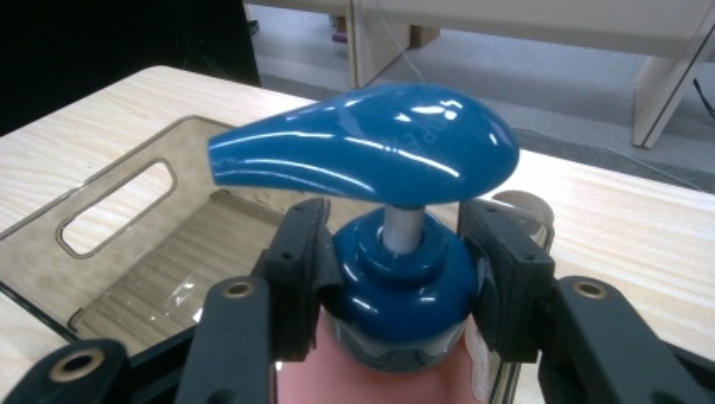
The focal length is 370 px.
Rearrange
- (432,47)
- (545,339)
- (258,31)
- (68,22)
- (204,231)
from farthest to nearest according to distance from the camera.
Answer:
(258,31), (432,47), (68,22), (204,231), (545,339)

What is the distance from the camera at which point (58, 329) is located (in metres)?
0.160

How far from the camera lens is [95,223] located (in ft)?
1.016

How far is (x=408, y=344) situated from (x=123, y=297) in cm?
25.1

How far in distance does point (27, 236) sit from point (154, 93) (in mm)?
322

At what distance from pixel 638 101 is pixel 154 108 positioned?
1771 mm

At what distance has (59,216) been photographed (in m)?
0.218

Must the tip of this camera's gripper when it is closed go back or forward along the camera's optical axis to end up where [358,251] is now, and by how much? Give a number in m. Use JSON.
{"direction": "back", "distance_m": 0.032}

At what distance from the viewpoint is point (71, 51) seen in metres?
0.939

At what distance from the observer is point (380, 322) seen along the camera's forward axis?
7.6 centimetres

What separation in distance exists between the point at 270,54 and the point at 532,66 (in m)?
1.392

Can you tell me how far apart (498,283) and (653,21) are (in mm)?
1500

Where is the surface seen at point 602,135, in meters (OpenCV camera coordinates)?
(0.963, -0.261, 1.425)

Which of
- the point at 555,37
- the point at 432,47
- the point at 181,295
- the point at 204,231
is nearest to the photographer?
the point at 181,295

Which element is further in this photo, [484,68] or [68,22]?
[484,68]

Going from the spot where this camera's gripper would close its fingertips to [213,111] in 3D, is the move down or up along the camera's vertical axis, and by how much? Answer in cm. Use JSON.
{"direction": "up", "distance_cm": 11.3}

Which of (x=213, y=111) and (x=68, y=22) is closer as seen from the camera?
(x=213, y=111)

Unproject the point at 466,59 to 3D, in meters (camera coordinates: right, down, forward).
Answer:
(0.578, -0.753, 1.931)

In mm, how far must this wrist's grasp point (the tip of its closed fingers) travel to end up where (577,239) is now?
224

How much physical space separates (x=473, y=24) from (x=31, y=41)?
132.2cm

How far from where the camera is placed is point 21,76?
85.1 cm

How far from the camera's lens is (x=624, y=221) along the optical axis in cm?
28.2

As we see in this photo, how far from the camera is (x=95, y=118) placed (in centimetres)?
43.5

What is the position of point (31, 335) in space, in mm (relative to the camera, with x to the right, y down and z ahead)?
(-213, 88, 238)

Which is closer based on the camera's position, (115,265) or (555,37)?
(115,265)

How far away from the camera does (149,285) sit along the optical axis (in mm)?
260

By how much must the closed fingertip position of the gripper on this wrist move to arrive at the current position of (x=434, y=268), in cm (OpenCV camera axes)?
(0.7, 0.7, -3.6)
